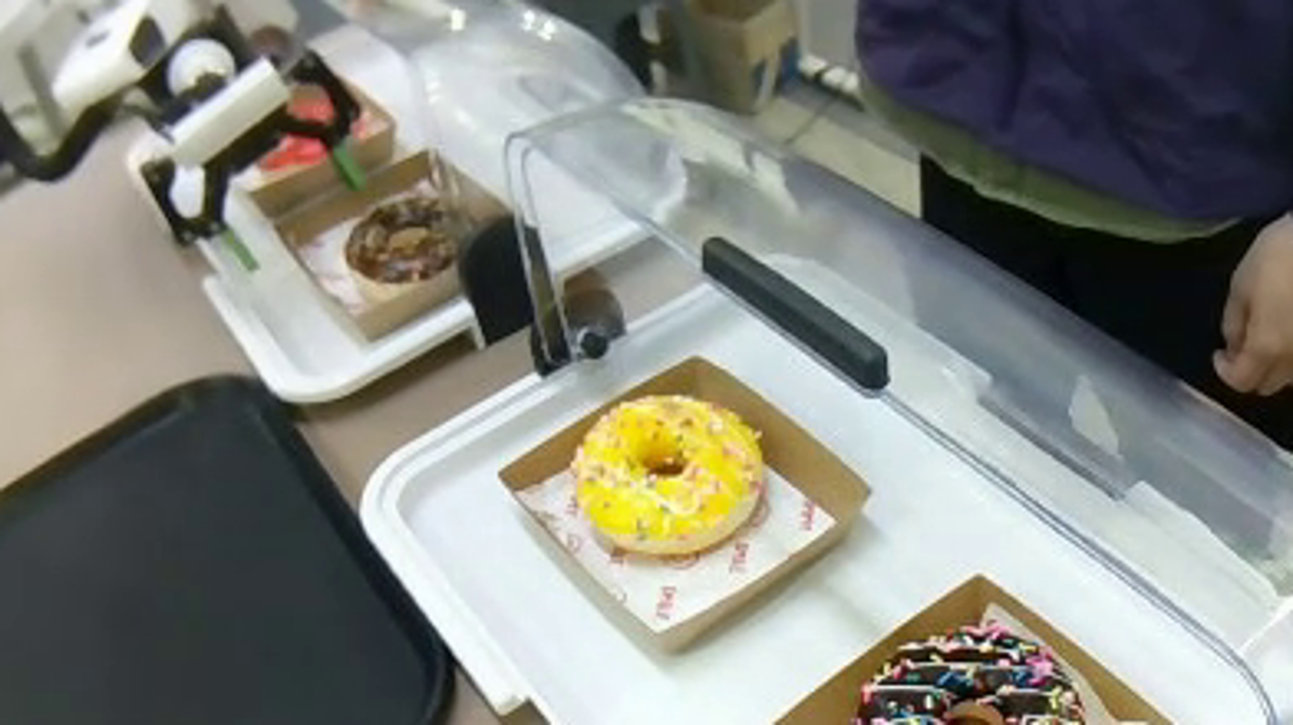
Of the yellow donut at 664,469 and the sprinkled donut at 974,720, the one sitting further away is the yellow donut.
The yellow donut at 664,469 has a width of 9.1 cm.
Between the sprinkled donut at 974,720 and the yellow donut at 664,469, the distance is 20.8 cm.
